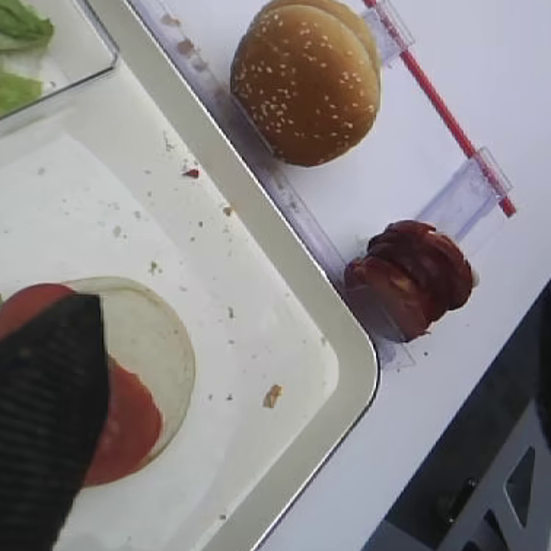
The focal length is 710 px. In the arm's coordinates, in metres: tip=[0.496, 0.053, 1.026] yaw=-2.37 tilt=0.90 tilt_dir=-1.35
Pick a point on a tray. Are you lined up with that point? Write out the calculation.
Tray: at (82, 194)
Where the gripper would land, going straight down: (9, 408)
Offset right in the picture ≈ 0.019 m
Offset up in the picture ≈ 0.100 m
Picture right, in the arm's axes = (cos(yaw), sin(yaw)) = (cos(-2.37), sin(-2.37)) = (-0.717, -0.697)
Picture up, in the arm's axes = (-sin(yaw), cos(yaw)) = (0.697, -0.717)
Move = offset right × picture right + offset up × picture up = 0.019 × (-0.717, -0.697) + 0.100 × (0.697, -0.717) = (0.056, -0.085) m
New position = tip + move = (0.496, 0.053) + (0.056, -0.085) = (0.552, -0.032) m
Distance to move = √(0.056² + (-0.085)²) = 0.102 m
Lined up (within 0.02 m)? 0.102 ≥ 0.02, so no
